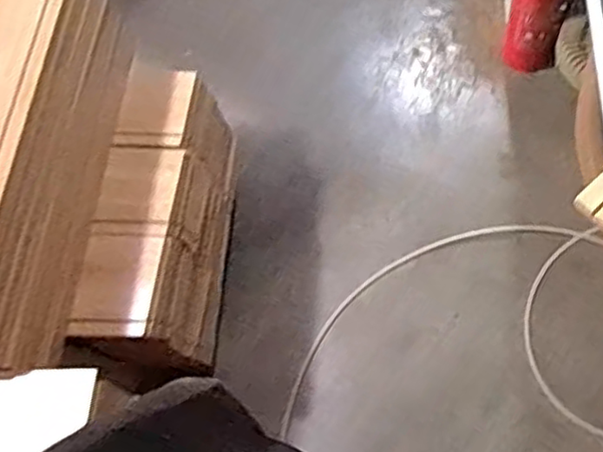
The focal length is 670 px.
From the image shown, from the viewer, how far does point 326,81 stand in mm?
1850

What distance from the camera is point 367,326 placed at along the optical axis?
1.567 m

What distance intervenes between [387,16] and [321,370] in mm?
992

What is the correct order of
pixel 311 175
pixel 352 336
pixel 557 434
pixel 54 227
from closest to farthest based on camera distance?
pixel 54 227 < pixel 557 434 < pixel 352 336 < pixel 311 175

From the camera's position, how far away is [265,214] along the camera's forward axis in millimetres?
1695

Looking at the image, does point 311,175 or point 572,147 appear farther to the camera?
point 311,175

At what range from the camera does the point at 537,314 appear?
1.493 metres

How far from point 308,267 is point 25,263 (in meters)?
0.699

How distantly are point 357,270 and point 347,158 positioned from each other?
0.305 meters

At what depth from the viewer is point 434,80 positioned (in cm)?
176.8

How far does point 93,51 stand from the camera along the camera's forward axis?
1251mm

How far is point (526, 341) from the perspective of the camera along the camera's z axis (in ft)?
4.880

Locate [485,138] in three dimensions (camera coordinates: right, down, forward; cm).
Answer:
(47.7, -22.8, 169.1)

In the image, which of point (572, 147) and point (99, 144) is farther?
point (572, 147)

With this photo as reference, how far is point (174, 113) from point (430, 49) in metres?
0.803

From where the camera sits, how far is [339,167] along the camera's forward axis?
1737 mm

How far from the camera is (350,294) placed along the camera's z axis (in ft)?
5.225

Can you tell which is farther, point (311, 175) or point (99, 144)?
point (311, 175)

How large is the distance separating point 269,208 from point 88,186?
544mm

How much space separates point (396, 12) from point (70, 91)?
1.016m

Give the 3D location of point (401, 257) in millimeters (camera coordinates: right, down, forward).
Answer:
(242, 76, 1624)

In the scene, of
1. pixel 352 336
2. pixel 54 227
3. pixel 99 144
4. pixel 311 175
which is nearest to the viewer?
pixel 54 227

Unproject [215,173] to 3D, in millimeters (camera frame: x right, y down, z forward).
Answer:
(-170, -111, 1468)
